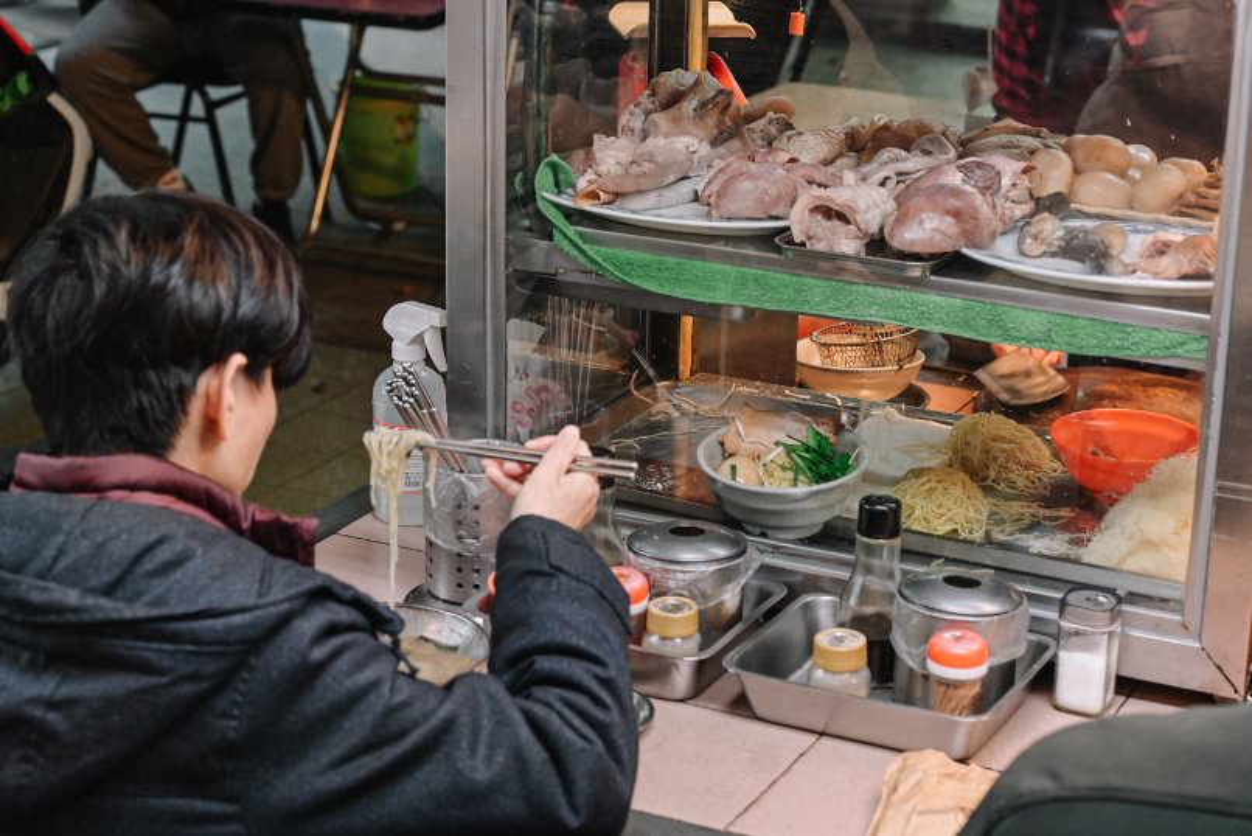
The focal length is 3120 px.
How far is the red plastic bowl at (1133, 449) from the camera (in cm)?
279.7
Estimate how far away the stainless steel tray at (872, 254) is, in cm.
272.4
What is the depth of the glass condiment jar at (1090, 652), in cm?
266.3
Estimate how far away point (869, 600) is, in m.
2.705
